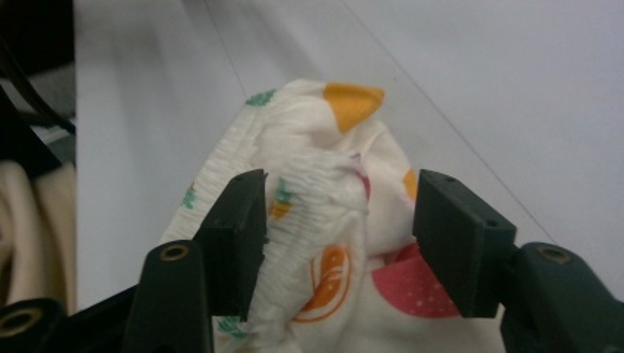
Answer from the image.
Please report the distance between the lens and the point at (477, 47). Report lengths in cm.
19.2 centimeters.
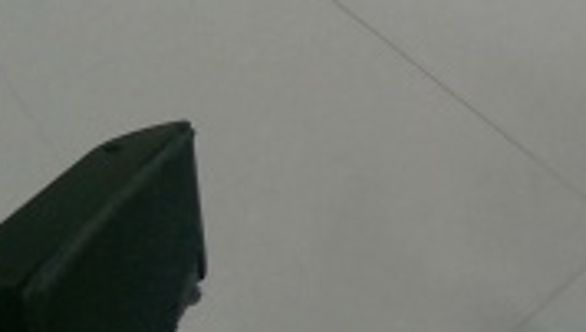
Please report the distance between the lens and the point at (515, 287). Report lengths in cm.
15.8 centimeters.
